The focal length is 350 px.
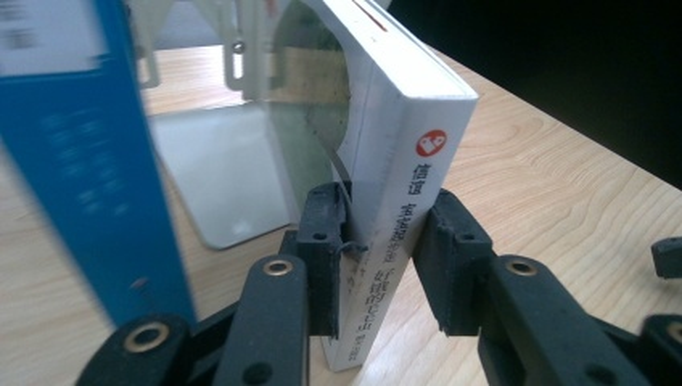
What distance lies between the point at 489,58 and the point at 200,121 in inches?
40.40

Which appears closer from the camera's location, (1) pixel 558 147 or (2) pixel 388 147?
(2) pixel 388 147

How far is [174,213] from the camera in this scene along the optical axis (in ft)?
0.65

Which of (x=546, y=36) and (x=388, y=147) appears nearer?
(x=388, y=147)

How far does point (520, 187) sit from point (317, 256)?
0.24 m

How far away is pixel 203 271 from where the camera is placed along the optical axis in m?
0.17

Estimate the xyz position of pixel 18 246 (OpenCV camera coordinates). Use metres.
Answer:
(-0.155, 0.026, 0.166)

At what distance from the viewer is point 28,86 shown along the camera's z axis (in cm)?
6.4

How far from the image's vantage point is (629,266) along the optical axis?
22.8 centimetres

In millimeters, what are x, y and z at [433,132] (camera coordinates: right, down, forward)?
(18, -12, 69)

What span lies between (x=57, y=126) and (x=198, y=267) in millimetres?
116

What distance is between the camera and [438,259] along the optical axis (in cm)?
8.1

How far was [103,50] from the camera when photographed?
0.07 m

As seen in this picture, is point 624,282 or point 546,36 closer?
point 624,282

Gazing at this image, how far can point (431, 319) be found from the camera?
17.6 centimetres

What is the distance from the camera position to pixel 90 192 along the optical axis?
8.4 cm

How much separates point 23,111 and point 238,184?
0.15 metres
